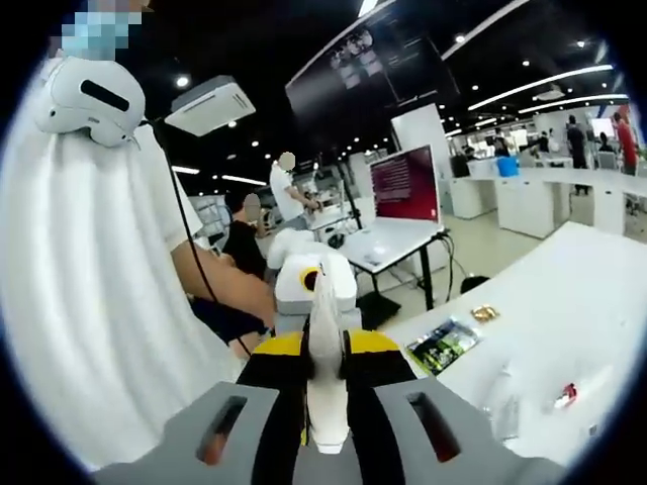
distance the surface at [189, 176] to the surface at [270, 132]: 2.4 meters.
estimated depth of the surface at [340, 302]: 0.2 meters.
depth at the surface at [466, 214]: 3.1 meters.
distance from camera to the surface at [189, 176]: 4.5 meters.
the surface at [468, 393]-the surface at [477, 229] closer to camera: The surface at [468, 393].
